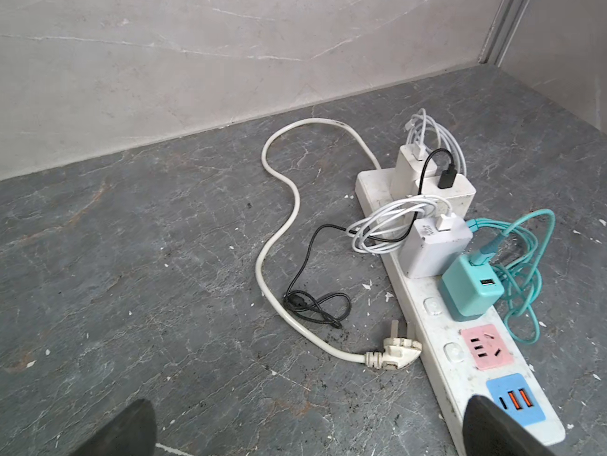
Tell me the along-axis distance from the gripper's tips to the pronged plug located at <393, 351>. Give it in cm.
Around 14.7 centimetres forward.
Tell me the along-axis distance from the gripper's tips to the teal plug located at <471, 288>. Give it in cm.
Around 15.7 centimetres forward.
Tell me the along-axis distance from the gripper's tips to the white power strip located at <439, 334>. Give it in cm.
Around 15.6 centimetres forward.
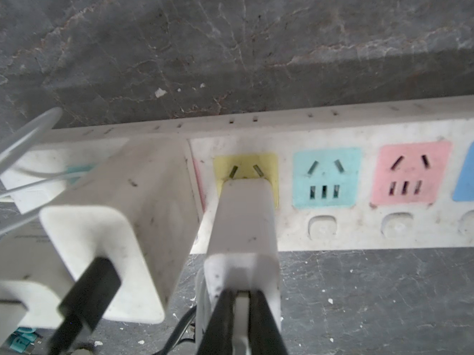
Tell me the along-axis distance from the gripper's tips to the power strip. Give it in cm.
Around 4.6 centimetres forward.
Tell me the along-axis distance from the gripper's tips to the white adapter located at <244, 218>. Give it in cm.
Around 1.6 centimetres forward.
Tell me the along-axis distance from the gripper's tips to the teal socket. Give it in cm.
Around 4.8 centimetres forward.
